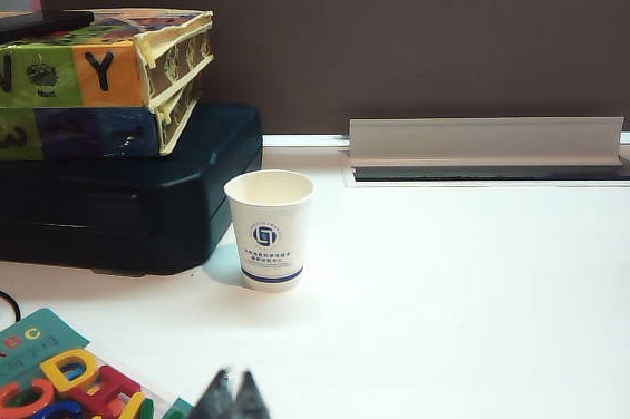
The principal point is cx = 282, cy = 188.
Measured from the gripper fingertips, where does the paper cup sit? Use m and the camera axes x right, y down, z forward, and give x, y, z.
(0.003, 0.012, 0.307)
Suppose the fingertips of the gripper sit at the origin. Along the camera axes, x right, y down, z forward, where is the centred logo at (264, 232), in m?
(-0.005, -0.004, 0.298)
